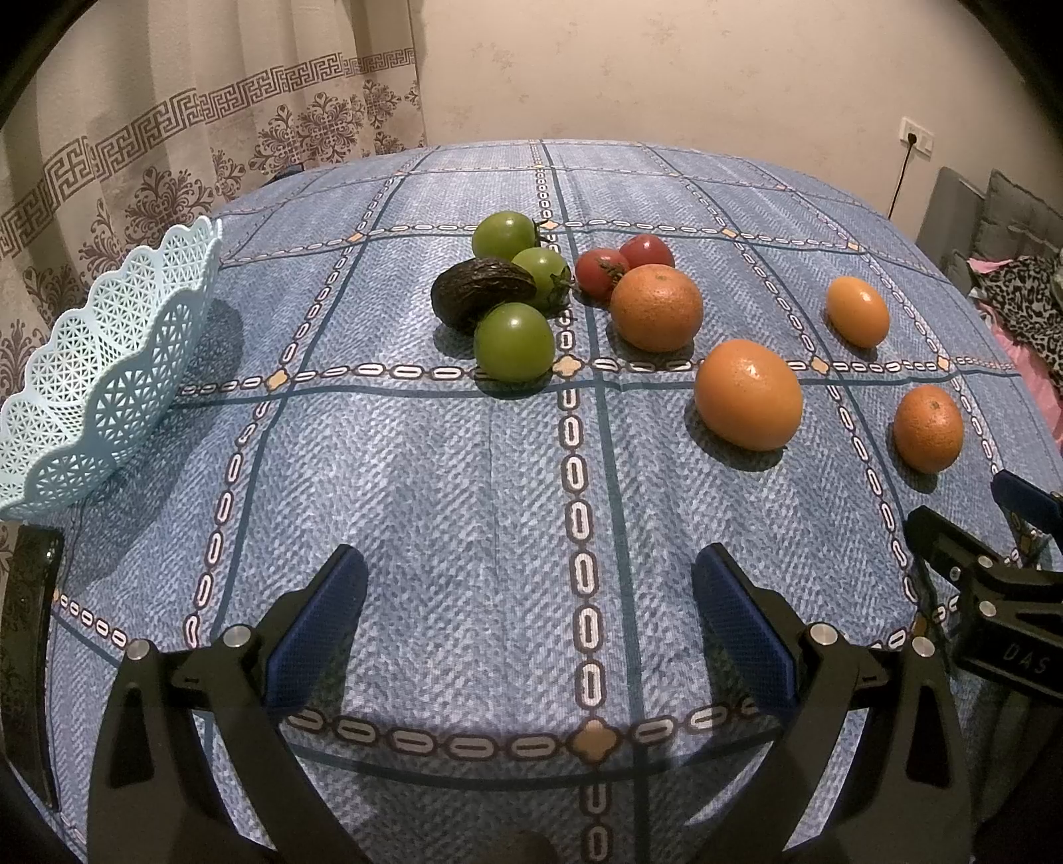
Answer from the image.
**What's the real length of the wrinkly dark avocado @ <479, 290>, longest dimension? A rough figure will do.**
It's 4 centimeters long.

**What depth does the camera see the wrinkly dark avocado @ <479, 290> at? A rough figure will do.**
It's roughly 15 centimeters from the lens.

